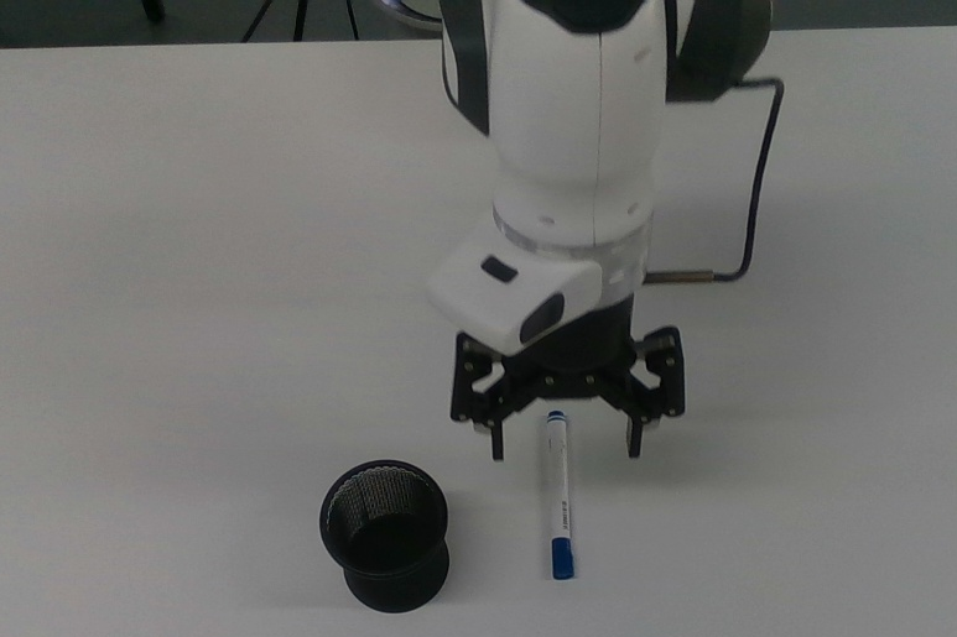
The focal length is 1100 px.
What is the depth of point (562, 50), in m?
0.486
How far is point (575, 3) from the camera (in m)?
0.481
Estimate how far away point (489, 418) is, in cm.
71.7
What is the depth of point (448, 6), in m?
0.568
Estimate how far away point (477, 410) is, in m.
0.719
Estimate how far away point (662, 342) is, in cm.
68.7
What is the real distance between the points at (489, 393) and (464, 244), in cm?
15.5
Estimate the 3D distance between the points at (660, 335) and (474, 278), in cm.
15.8
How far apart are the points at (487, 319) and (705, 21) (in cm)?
19.4
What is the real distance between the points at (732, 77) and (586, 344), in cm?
16.7
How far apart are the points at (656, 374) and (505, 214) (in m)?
0.164
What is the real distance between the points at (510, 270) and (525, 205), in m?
0.035
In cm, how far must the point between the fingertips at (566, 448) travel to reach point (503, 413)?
6.8
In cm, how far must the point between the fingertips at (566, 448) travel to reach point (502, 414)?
6.8
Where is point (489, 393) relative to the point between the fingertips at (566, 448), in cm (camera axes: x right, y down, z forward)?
-5.1, -3.6, -3.5
